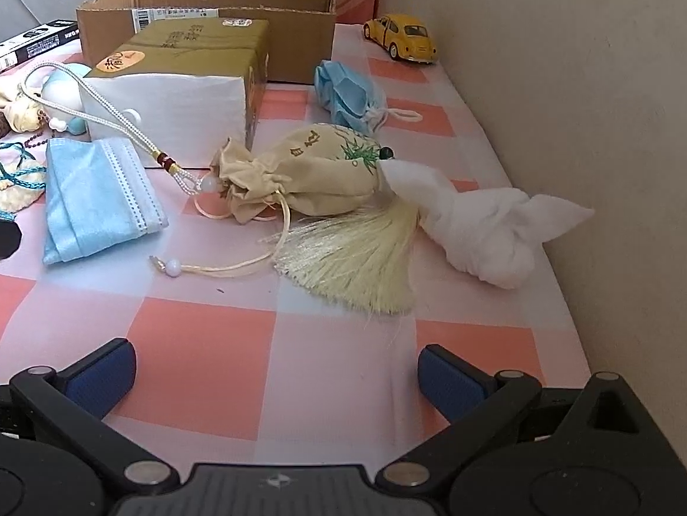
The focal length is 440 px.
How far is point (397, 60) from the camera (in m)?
0.424
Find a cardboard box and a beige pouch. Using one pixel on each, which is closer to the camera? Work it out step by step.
Cardboard box: pixel (301, 13), depth ≈ 30.7 cm
Beige pouch: pixel (324, 168), depth ≈ 19.3 cm
Compare the depths: 19.3 < 30.7
Closer to the camera: beige pouch
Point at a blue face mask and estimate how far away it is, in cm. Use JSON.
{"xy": [102, 197], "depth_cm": 18.7}
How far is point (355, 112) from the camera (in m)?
0.264
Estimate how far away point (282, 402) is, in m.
0.142
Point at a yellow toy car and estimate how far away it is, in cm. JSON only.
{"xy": [403, 35], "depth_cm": 40.8}
